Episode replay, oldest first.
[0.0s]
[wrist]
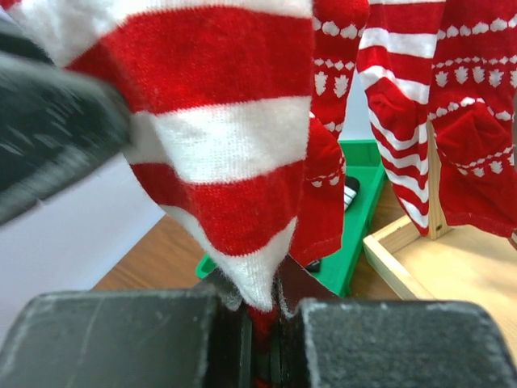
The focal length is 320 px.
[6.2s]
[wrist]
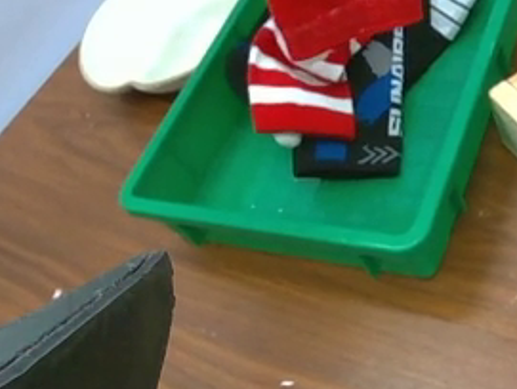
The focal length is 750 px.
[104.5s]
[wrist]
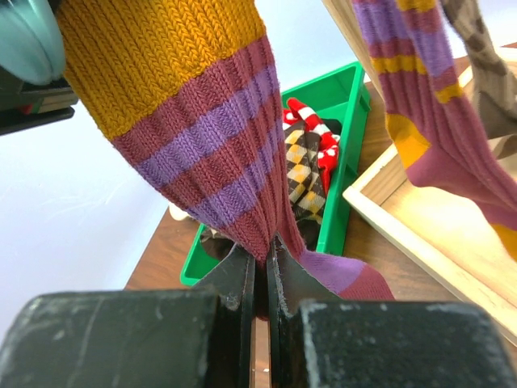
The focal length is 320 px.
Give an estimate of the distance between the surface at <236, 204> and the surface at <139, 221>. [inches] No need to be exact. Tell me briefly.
I get 28 in.
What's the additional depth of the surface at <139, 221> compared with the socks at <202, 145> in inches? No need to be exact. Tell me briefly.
Roughly 26 in.
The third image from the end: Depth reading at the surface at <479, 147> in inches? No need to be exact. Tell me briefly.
I'd say 10 in.
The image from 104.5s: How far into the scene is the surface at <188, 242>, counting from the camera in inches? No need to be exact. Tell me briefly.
About 25 in from the camera.
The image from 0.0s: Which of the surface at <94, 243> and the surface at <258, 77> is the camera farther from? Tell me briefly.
The surface at <94, 243>.
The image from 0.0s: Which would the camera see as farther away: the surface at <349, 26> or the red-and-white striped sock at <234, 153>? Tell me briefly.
The surface at <349, 26> is farther.
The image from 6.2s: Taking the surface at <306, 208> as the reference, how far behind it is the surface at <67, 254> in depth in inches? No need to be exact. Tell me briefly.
Approximately 3 in.
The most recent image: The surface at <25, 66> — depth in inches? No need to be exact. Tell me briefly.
I'd estimate 3 in.
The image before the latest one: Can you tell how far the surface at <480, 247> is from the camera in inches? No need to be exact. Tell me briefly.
Roughly 19 in from the viewpoint.
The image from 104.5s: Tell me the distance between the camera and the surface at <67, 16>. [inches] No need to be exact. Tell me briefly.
Roughly 3 in.
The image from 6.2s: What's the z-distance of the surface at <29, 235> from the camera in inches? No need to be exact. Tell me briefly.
27 in, roughly.
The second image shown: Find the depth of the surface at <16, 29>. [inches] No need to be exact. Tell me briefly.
The depth is 32 in.
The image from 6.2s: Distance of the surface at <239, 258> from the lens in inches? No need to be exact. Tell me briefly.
I'd say 22 in.
